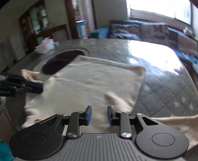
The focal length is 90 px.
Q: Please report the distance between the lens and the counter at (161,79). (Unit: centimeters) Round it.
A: I'd estimate 25 cm.
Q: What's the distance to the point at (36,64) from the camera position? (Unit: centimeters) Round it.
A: 45 cm, roughly.
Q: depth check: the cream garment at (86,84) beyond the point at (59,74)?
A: No.
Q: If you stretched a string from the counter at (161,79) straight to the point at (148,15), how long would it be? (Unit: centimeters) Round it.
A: Best guess: 263 cm.
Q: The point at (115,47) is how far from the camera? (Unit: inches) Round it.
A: Somewhere near 18 in.
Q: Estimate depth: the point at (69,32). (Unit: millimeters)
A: Looks like 2274 mm.
